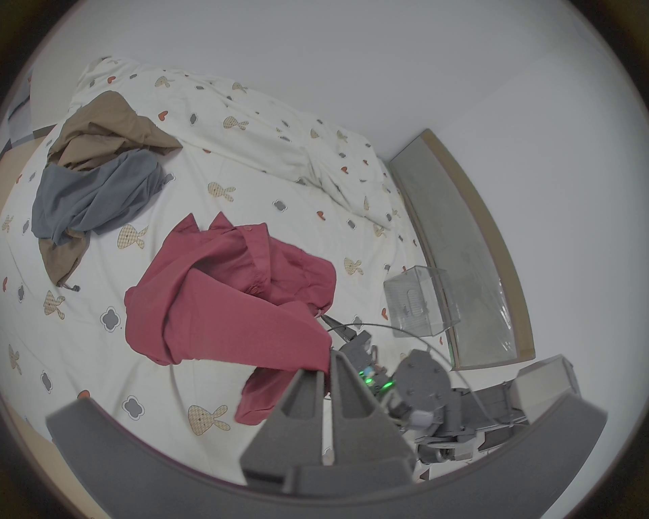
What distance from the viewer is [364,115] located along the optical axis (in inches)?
33.81

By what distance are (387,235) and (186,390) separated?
853 millimetres

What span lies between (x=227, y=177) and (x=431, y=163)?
1150mm

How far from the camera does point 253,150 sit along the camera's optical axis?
494 millimetres

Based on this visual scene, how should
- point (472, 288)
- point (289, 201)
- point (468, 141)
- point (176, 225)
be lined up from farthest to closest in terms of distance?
point (468, 141), point (472, 288), point (289, 201), point (176, 225)

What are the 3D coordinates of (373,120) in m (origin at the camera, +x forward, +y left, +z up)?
(0.893, -0.303, 0.874)

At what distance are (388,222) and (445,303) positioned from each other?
21.54 inches

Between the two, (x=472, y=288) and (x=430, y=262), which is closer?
(x=472, y=288)

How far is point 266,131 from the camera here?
496mm

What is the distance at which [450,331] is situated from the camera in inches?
29.95

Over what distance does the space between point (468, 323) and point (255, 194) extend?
108.9 centimetres

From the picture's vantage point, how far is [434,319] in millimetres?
748

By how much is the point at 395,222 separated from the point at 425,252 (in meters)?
0.276

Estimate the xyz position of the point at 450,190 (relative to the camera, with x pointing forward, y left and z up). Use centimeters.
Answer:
(83.0, -72.4, 40.0)

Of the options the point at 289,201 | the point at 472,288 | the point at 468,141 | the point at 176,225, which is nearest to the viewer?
the point at 176,225

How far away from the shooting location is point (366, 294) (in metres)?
0.561

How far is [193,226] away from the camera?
0.307 metres

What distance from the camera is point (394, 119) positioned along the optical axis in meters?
0.899

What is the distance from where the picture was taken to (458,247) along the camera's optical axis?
0.790m

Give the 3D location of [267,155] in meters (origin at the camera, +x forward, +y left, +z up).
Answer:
(0.517, 0.189, 0.349)

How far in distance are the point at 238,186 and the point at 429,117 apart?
1.301 meters

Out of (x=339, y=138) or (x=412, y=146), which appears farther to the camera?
(x=412, y=146)

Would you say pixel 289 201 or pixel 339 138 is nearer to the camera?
pixel 289 201
